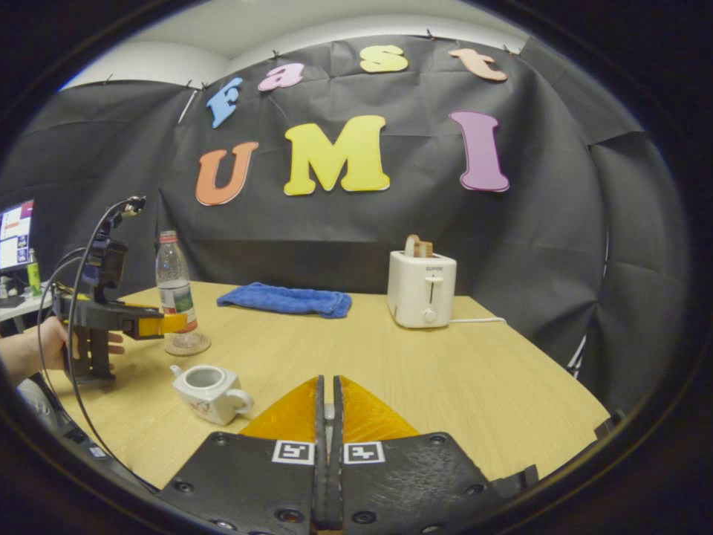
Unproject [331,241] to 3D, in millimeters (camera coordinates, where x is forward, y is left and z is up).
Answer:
(729, 76, 93)

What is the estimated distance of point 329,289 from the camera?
76.7cm

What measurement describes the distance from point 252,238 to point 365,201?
42.3 centimetres

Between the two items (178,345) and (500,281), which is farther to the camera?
(500,281)

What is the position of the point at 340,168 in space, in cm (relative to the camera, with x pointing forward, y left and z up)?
(70.9, 4.5, 36.5)

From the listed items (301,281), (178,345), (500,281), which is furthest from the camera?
(301,281)

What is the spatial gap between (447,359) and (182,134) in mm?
1607

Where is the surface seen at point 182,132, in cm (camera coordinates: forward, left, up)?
(85.9, 95.9, 90.0)

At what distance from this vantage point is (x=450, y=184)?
2.008 feet

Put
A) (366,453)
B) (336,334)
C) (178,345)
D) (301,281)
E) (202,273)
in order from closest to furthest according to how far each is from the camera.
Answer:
1. (366,453)
2. (178,345)
3. (336,334)
4. (301,281)
5. (202,273)

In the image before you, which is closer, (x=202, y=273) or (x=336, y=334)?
(x=336, y=334)

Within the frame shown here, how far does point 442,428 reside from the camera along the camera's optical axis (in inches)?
7.33

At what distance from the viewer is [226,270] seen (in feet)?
2.73

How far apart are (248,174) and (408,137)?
0.61 meters

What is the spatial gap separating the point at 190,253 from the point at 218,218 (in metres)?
0.25

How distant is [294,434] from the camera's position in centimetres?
7.3

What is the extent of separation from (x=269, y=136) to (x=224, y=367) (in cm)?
91.8

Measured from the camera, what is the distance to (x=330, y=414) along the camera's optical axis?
9.4 centimetres

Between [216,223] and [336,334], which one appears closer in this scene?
[336,334]

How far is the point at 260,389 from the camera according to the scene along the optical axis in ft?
0.82

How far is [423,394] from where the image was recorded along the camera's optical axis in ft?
0.84

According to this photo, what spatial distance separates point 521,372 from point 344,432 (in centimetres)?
34.8

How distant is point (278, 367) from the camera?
1.032 feet
